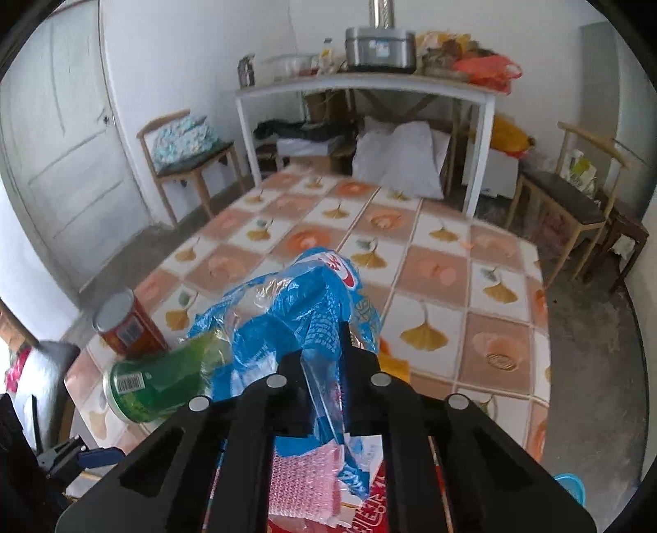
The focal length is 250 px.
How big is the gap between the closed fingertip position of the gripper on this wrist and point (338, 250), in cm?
27.0

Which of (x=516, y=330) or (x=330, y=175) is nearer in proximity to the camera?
(x=516, y=330)

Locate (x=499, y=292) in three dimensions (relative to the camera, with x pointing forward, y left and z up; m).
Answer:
(0.295, -0.244, -0.028)

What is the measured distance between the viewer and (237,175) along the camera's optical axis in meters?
1.493

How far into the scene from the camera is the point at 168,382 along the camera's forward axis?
0.179 meters

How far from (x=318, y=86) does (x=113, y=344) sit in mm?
1066

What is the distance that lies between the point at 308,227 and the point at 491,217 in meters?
1.313

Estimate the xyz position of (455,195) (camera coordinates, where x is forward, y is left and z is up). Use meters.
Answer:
(1.426, -0.836, 0.495)

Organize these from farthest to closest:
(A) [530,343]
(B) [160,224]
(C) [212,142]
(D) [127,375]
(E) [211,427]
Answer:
1. (B) [160,224]
2. (C) [212,142]
3. (A) [530,343]
4. (D) [127,375]
5. (E) [211,427]

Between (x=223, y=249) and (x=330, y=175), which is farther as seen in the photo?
(x=330, y=175)

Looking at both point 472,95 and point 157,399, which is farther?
point 472,95

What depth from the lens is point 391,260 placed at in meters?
0.363

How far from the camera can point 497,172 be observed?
130.2 cm

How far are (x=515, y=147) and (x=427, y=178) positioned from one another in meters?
0.811

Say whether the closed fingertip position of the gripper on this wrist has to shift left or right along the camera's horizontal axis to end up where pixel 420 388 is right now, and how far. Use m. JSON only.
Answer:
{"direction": "right", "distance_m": 0.094}

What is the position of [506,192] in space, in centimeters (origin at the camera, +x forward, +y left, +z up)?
(133.9, -123.2, 54.9)

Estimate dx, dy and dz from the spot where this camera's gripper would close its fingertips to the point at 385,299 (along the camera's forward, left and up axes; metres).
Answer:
(0.183, -0.074, 0.002)

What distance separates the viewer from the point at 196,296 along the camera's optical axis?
0.342 m

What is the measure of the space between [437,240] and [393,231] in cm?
7.6

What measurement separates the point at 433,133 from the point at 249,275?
140.2 centimetres

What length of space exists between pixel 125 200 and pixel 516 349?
2.092 meters

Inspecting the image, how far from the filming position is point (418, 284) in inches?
12.78

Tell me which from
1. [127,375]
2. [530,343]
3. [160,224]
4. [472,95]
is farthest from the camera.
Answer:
[160,224]

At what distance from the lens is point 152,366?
0.185m

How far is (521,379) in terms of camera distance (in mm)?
202

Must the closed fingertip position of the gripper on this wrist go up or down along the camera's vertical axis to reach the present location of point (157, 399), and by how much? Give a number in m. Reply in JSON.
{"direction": "down", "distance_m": 0.080}

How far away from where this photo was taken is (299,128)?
47.70 inches
